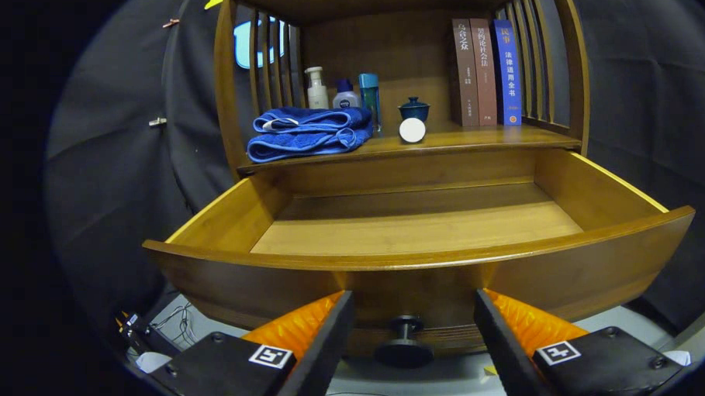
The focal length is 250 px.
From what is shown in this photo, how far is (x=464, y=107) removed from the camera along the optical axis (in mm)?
435

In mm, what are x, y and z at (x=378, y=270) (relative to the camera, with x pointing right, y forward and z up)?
(12, 132, -45)

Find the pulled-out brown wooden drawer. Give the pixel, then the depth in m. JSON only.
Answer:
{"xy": [417, 275], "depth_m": 0.128}

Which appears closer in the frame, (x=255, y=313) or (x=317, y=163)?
(x=255, y=313)

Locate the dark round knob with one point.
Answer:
[402,345]

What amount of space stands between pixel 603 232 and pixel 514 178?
13.62 inches

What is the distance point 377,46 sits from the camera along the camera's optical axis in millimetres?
562

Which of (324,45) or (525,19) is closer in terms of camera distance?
(525,19)

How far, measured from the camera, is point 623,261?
0.095 metres

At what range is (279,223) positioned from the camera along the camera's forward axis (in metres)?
0.441

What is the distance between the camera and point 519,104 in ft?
1.293

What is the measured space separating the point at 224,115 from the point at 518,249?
43.6 centimetres

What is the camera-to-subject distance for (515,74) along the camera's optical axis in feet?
1.208

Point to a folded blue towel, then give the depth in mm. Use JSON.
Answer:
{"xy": [309, 133], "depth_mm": 367}

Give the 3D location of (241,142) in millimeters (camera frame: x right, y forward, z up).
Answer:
(-195, 398, 103)

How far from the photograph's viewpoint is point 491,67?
14.97 inches

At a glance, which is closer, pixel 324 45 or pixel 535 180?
pixel 535 180

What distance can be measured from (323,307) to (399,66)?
25.78 inches

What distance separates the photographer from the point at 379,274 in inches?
5.24

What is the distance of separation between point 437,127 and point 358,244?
312 mm
